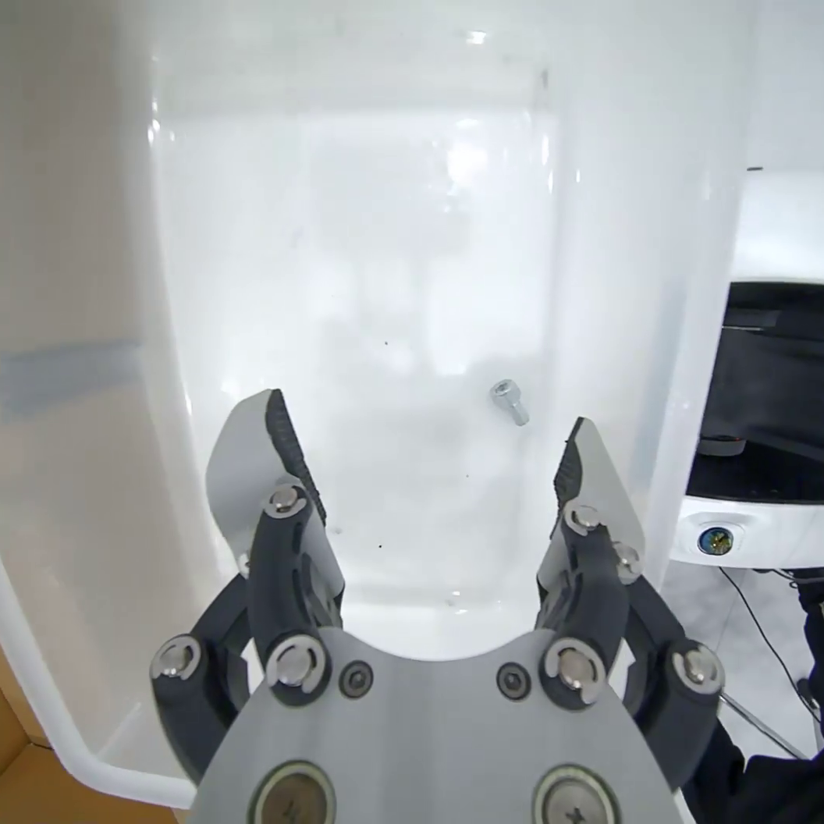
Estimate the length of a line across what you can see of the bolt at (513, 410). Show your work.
True size ≈ 2.4 cm
Edges: (499, 382), (521, 426)
Size in the image = √((521 - 499)² + (426 - 382)²) = 49 px
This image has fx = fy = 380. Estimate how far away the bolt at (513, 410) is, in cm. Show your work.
Distance from the camera = focal length × true size / size in the image = 380 × 2.4 / 49 = 18.6 cm
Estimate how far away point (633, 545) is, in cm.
8.8
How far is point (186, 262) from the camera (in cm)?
16.3
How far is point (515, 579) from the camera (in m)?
0.21
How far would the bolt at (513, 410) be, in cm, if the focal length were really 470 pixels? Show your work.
Distance from the camera = focal length × true size / size in the image = 470 × 2.4 / 49 = 23.0 cm
